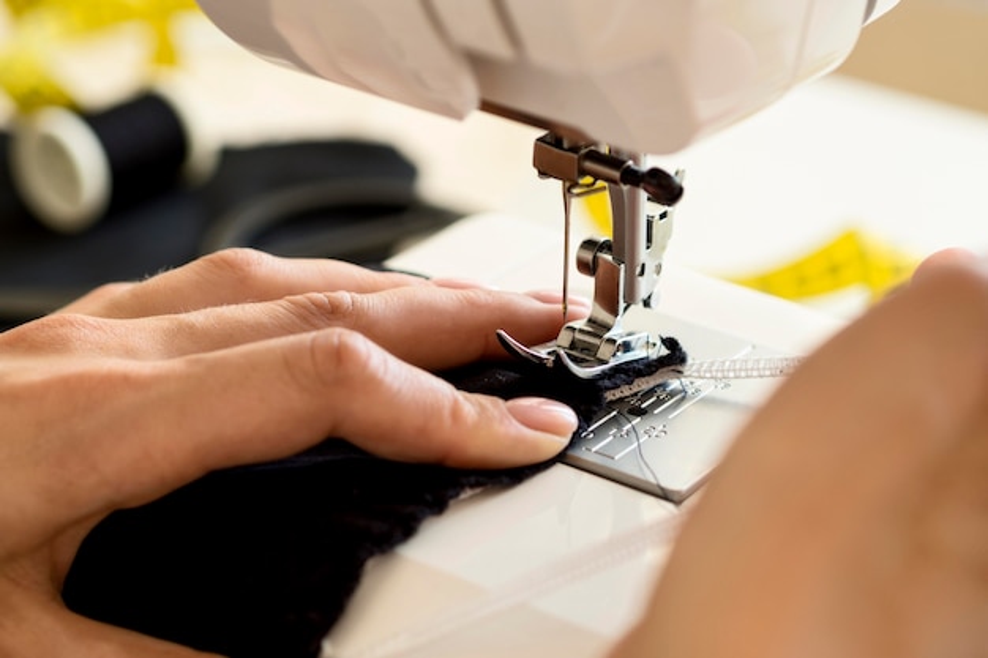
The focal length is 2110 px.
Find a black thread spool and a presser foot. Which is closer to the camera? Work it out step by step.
Black thread spool: pixel (106, 158), depth ≈ 67.4 cm
Presser foot: pixel (576, 357), depth ≈ 40.2 cm
Comparison: 40.2 < 67.4
Closer to the camera: presser foot
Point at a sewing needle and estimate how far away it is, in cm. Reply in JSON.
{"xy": [565, 251], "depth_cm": 40.3}
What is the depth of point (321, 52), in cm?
38.4
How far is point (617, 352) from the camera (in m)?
0.401
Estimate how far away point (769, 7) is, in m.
0.342
